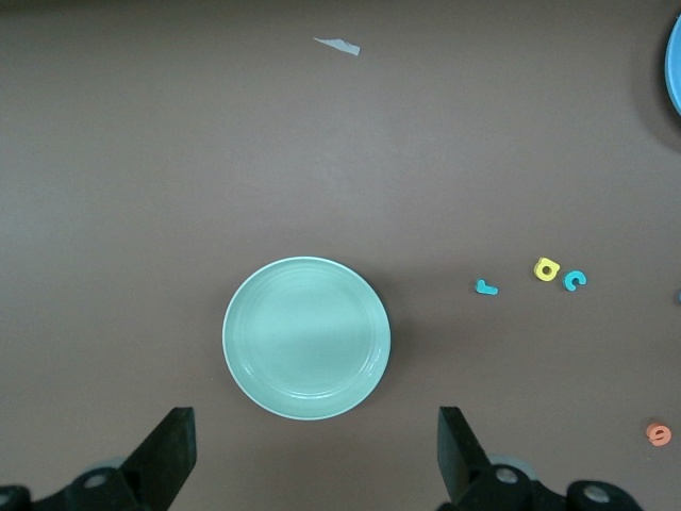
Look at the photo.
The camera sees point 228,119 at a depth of 18.8 in.
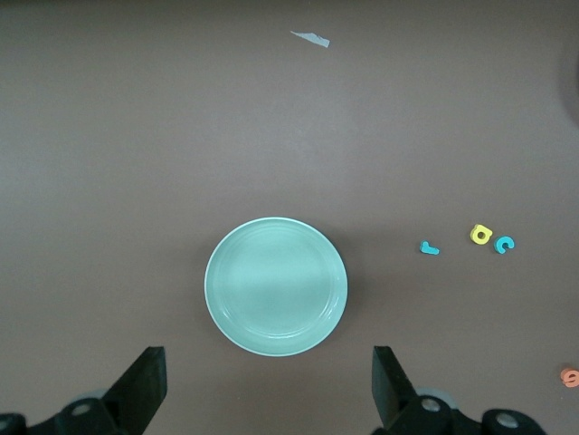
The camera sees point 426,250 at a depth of 19.3 in.
